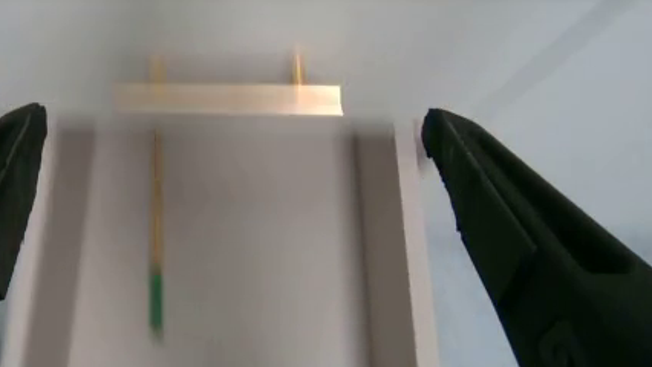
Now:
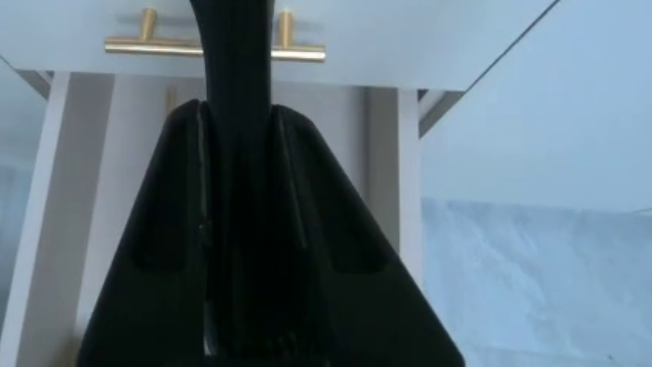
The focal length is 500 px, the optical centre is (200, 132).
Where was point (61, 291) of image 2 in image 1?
[49, 358]
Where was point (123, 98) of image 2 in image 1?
[107, 146]
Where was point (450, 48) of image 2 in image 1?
[455, 89]
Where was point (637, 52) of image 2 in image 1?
[630, 89]
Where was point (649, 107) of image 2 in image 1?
[634, 140]
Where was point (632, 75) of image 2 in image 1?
[622, 111]
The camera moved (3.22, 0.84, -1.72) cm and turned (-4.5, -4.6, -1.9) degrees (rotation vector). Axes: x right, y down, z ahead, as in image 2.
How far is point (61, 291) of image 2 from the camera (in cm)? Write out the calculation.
Match in image 1: (49, 358)
Lens distortion: small
Corrected for the turn = (49, 358) rotated by (4.5, 4.6, 1.9) degrees = (89, 304)
Shift in x = 89 − 61 = 28 px
Pixels from centre = 89 − 200 = -111 px
Depth = (focal length × move right − pixels from centre × move ahead) / shift = (500 × 3.22 − (-111) × (-1.72)) / 28 = (1610 − 190.92) / 28 = 1419.08 / 28 = 50.7 cm
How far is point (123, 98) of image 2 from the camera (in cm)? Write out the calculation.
Match in image 1: (107, 146)
Lens distortion: small
Corrected for the turn = (107, 146) rotated by (4.5, 4.6, 1.9) degrees = (148, 104)
Shift in x = 148 − 123 = 25 px
Pixels from centre = 148 − 200 = -52 px
Depth = (focal length × move right − pixels from centre × move ahead) / shift = (500 × 3.22 − (-52) × (-1.72)) / 25 = (1610 − 89.44) / 25 = 1520.56 / 25 = 60.8 cm
